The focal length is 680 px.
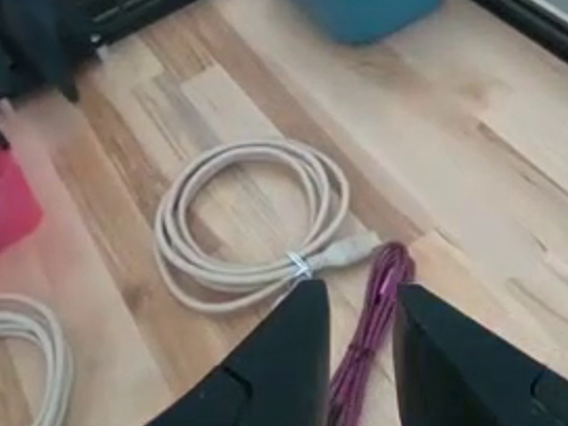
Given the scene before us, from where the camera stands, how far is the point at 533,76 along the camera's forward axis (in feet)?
1.839

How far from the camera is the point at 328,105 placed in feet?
1.923

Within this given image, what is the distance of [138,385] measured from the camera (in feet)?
1.521

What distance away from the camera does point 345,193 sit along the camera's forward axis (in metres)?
0.522

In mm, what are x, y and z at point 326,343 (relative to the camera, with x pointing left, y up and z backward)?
(-6, -17, -90)

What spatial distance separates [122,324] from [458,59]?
1.168 ft

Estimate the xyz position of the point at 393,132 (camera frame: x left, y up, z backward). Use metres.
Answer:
(-0.089, 0.066, -0.554)

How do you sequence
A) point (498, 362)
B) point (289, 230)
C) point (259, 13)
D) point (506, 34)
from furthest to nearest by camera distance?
point (259, 13) > point (506, 34) > point (289, 230) > point (498, 362)

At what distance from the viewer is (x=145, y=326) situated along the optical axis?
1.607 ft

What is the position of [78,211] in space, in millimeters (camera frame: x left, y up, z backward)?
(170, 1, -568)

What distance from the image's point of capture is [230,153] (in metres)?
0.562

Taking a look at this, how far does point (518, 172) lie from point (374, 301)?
15.3 centimetres

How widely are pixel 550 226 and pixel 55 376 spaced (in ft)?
1.158

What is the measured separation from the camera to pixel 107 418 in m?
0.453

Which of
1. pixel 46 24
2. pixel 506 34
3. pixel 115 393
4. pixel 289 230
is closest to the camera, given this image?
pixel 46 24

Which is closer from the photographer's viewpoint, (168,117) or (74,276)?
(74,276)

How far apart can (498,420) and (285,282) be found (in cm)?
42.5

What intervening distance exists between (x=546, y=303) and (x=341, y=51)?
300 mm

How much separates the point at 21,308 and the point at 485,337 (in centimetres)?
48.0

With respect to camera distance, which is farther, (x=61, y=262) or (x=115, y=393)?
(x=61, y=262)

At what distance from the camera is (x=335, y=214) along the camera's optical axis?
0.518 m

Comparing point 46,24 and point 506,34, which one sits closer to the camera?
point 46,24

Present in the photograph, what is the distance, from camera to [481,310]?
448mm
